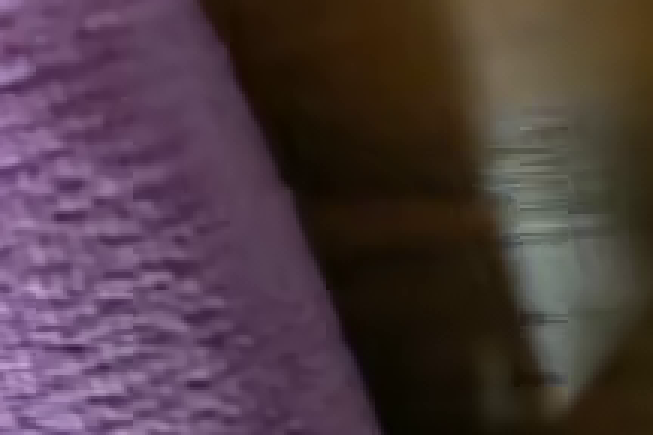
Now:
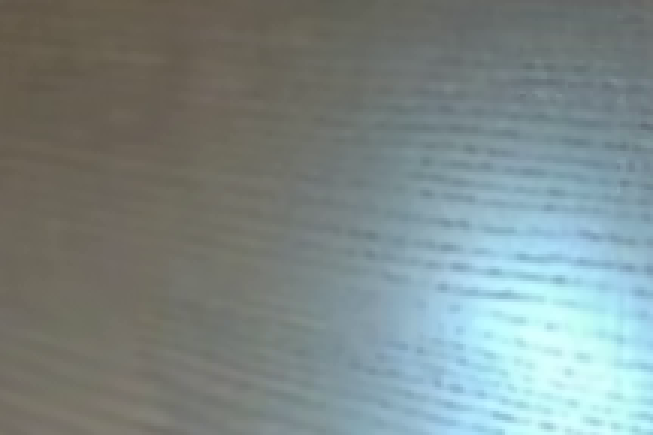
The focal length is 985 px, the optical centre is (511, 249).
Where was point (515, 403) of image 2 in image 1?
out of view
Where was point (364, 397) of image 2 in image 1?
out of view
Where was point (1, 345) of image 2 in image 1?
out of view
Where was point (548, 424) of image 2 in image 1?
out of view
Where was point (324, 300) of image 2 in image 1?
out of view
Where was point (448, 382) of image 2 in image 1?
out of view
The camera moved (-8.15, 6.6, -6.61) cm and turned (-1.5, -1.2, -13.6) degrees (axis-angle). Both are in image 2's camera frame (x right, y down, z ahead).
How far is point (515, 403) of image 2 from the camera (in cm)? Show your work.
Same point in image 1: out of view, so can't triangulate
Depth: about 22.2 cm
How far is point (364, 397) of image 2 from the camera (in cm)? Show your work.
Same point in image 1: out of view, so can't triangulate
Depth: about 23.8 cm
